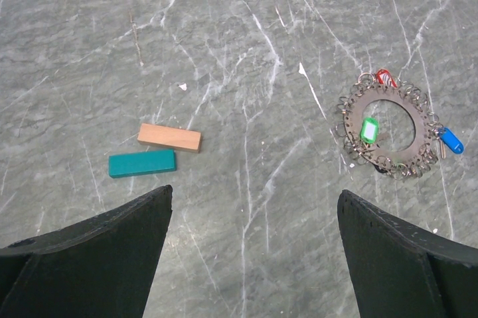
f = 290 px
[request] If a zoomed-in crop is centered on the teal block at x=128, y=165 and I want it on the blue key at x=451, y=140 instead, which way do I slide the crop, left or right?
[reply] right
[request] After rotating this photo by 360 degrees, is the teal block at x=128, y=165 to the right or left of the blue key at x=451, y=140?
[reply] left
